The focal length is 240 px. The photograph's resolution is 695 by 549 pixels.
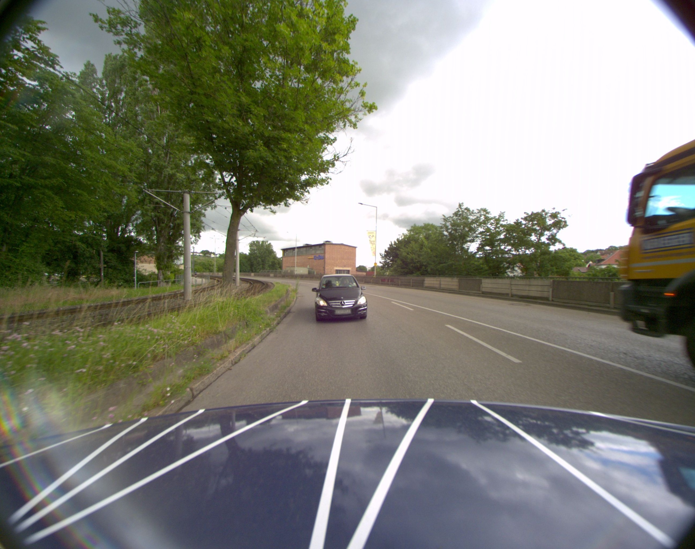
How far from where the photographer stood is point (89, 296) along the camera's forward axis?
14.4 m

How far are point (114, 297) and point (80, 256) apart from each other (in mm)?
13540

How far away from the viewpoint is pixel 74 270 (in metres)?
23.4

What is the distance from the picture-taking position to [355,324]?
8087mm

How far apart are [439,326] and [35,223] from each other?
22853 millimetres

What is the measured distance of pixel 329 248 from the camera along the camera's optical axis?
61894mm

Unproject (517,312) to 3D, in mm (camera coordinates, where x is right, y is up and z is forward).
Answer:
(6537, -1369, 9468)

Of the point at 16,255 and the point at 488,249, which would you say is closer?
the point at 16,255

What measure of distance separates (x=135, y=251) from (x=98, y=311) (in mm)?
26598

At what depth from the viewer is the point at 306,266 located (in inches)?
2682

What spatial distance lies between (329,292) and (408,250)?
28287mm

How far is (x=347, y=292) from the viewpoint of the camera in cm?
839

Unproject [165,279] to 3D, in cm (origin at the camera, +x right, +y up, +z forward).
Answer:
(-2069, -23, 2750)

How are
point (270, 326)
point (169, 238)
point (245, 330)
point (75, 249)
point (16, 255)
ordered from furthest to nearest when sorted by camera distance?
point (169, 238), point (75, 249), point (16, 255), point (270, 326), point (245, 330)

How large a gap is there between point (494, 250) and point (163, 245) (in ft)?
112

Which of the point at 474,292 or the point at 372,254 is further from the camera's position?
the point at 372,254

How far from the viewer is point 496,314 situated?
9306mm

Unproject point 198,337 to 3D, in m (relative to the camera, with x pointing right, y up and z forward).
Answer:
(-2.72, -1.08, 4.41)

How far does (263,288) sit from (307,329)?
20.8m

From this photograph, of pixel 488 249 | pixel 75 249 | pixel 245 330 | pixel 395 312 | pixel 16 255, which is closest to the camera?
pixel 245 330

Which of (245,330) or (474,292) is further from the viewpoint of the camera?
(474,292)

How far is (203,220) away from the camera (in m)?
29.0

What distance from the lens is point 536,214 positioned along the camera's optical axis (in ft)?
64.2
